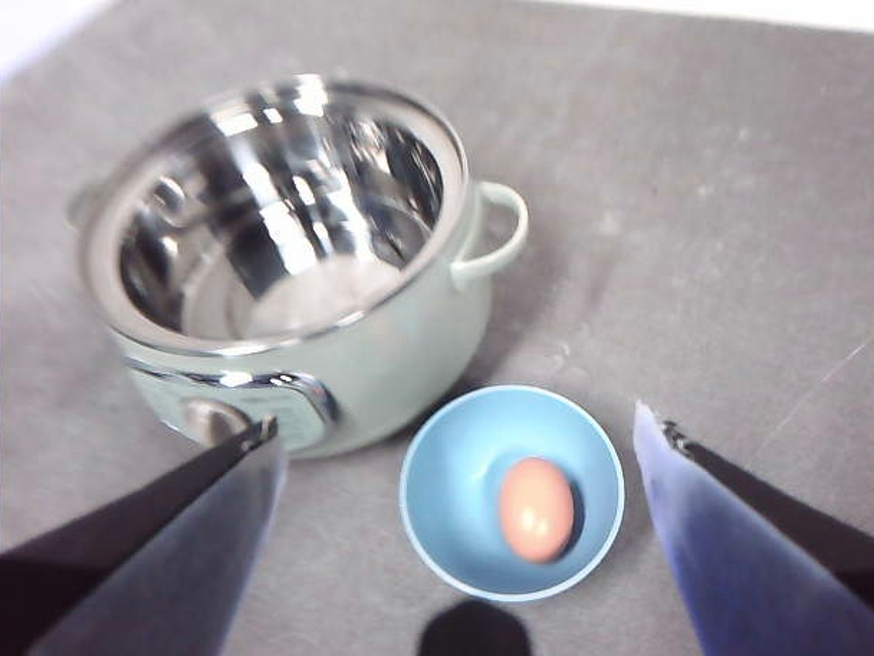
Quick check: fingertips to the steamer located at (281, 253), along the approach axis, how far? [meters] Approx. 0.35 m.
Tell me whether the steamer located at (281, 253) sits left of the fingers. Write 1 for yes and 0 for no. 1
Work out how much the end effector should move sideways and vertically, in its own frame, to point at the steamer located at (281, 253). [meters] You'd move 0.14 m to the left and 0.07 m down.
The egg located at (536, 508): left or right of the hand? Right for the egg located at (536, 508).
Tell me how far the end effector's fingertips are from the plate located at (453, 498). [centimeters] It measures 27 cm.
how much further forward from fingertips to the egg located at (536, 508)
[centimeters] Roughly 18 cm ahead of the tips.
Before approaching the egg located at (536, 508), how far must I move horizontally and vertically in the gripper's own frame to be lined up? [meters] Aligning the claw with the egg located at (536, 508) in gripper coordinates takes 0.04 m to the right and 0.16 m down.
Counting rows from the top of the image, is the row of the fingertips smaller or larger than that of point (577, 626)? The row number is smaller for the fingertips.
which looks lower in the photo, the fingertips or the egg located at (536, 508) In the photo, the egg located at (536, 508) appears lower than the fingertips.
